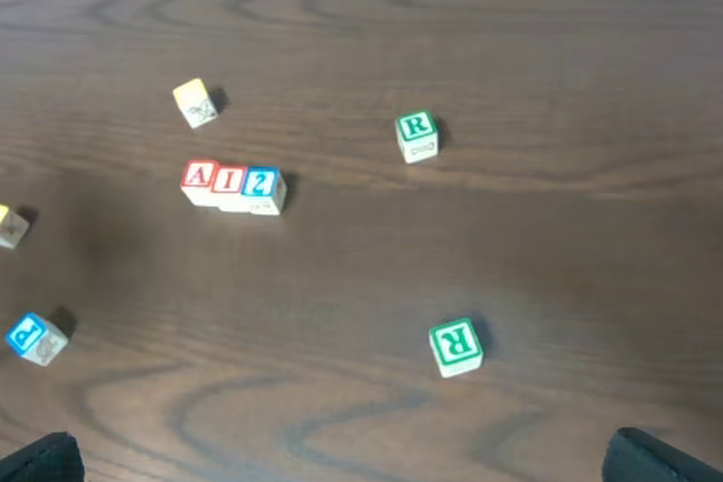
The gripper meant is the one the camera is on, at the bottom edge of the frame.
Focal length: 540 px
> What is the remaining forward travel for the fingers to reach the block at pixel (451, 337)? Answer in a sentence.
The approach depth from the fingertips to the block at pixel (451, 337) is about 256 millimetres.
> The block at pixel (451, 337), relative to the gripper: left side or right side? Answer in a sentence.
To bring the tool in line with the block at pixel (451, 337), nudge it right.
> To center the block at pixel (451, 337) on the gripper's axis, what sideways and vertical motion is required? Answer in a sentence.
The alignment correction needed for the block at pixel (451, 337) in the tool frame is 81 millimetres right and 126 millimetres down.
